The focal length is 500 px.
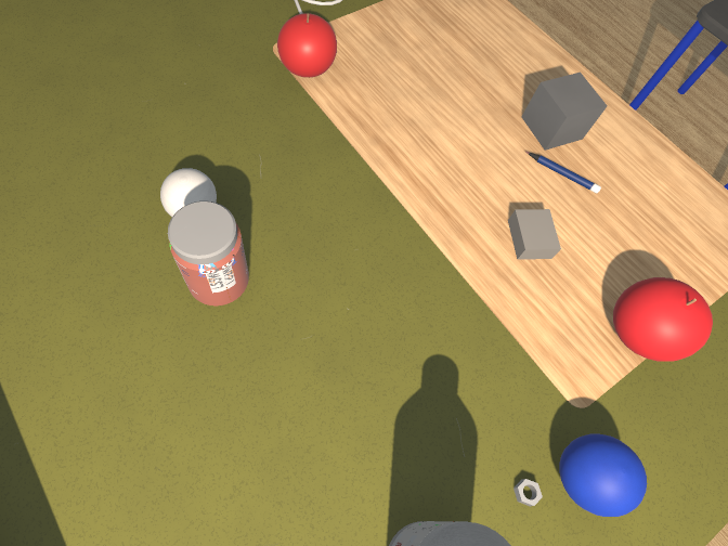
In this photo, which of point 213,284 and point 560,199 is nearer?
point 213,284

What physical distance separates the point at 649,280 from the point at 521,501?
0.243 m

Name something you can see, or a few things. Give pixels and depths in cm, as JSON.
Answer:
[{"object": "pen", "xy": [566, 172], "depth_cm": 61.7}, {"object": "jar", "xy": [209, 252], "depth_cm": 41.0}, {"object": "nut", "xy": [534, 490], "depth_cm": 45.3}, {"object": "ball", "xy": [602, 475], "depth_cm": 41.2}]

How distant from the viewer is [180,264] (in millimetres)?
426

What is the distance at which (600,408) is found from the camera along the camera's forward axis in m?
0.501

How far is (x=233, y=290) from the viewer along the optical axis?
47.9cm

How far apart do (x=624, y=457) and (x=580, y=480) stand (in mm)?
39

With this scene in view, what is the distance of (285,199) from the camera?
565mm

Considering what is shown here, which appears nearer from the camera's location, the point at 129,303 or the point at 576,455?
the point at 576,455

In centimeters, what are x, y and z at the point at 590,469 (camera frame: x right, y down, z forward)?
(18.2, 15.9, 41.7)

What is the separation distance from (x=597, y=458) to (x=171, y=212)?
1.468 ft

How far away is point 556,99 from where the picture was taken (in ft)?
1.967

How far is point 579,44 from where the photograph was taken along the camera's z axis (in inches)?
78.28

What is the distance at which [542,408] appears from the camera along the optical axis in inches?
19.45

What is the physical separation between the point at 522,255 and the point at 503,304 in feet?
0.202

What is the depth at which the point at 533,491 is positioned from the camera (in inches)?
17.94

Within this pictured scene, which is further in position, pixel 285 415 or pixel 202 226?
pixel 285 415

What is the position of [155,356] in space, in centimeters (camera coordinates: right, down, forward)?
(-20.0, 8.0, 46.9)
